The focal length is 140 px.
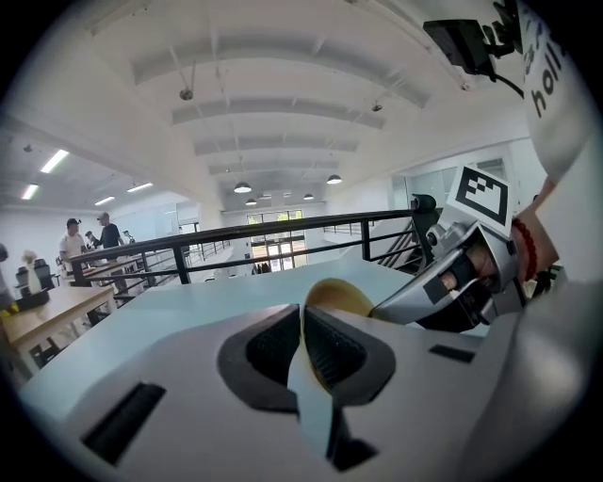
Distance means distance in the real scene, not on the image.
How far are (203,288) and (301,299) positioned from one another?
48.1 centimetres

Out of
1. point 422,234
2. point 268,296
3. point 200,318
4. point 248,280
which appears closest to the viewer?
point 200,318

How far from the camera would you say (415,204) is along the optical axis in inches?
41.21

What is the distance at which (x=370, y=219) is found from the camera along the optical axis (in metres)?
1.071

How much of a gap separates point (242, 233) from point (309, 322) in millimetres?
841

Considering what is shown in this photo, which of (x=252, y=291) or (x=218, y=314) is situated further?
(x=252, y=291)

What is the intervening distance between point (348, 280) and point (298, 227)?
1.653ft

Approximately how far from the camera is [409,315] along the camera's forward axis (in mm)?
97

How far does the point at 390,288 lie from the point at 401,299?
0.390 meters

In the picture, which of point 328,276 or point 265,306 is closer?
point 265,306

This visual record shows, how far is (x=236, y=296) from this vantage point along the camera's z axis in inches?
19.49

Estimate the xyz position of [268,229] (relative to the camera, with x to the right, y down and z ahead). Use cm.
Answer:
(-20.6, -5.7, 88.0)

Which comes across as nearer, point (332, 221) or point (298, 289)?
point (298, 289)

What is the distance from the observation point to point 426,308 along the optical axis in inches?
3.41

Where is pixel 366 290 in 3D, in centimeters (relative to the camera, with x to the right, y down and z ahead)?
(21.1, 17.2, 43.0)

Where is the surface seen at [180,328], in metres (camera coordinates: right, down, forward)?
(-0.338, 0.252, 0.285)

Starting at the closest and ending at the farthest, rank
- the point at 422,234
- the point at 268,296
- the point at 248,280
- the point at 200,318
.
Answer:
the point at 200,318 → the point at 268,296 → the point at 248,280 → the point at 422,234

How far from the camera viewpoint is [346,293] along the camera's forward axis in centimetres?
15.1

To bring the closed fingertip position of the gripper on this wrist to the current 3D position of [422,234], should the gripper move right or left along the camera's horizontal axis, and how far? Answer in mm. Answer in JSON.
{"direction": "right", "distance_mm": 989}

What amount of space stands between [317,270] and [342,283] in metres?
0.553

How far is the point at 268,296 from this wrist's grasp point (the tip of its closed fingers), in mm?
421

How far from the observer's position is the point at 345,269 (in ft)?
2.115

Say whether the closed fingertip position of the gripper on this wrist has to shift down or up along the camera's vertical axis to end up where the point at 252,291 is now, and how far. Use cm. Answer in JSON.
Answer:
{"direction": "down", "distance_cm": 15.8}

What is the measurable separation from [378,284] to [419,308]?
0.415m

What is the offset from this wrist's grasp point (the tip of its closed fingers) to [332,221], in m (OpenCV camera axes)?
(0.204, -0.169, 0.869)

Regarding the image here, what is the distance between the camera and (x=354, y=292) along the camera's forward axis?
0.150 meters

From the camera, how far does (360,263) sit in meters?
0.702
